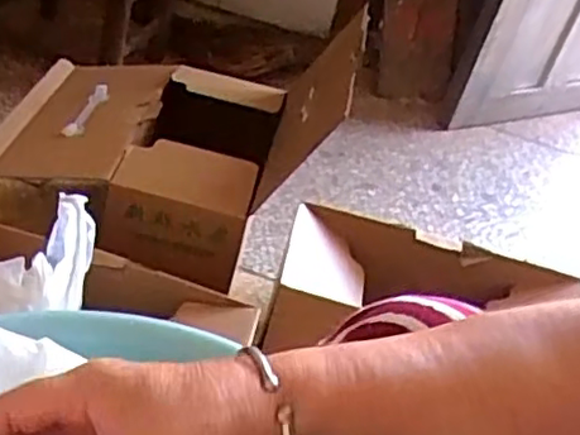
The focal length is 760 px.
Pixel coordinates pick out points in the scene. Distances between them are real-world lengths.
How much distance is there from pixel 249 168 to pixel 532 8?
0.863 m

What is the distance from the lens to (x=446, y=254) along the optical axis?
1.045 meters

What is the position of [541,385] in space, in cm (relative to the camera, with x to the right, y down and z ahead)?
(11.3, 7.7, 36.3)

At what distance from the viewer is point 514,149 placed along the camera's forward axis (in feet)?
5.983

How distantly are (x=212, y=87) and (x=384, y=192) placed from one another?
45.7 cm

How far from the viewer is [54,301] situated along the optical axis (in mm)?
702

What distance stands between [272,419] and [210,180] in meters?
0.726

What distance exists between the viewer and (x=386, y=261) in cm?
103.8

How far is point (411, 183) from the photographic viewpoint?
1.588 metres

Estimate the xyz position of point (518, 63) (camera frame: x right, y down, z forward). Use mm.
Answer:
(488, -329, 1780)

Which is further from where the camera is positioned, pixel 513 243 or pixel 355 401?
pixel 513 243

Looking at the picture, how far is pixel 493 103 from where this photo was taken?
1843mm

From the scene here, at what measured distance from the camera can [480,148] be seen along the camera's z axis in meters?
1.782

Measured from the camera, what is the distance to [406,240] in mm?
1040

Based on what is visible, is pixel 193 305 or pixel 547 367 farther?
pixel 193 305

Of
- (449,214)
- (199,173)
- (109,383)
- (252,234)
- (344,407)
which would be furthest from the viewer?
(449,214)

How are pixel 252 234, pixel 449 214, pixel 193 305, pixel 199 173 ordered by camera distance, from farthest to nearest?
pixel 449 214
pixel 252 234
pixel 199 173
pixel 193 305

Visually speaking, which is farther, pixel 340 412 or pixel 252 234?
pixel 252 234

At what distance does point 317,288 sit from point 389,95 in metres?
0.920

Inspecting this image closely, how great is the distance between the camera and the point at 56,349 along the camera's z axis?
0.407m

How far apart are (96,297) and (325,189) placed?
2.448 ft

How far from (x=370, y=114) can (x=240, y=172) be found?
30.44 inches

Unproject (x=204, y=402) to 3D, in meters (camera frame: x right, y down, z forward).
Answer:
(-0.036, 0.078, 0.314)
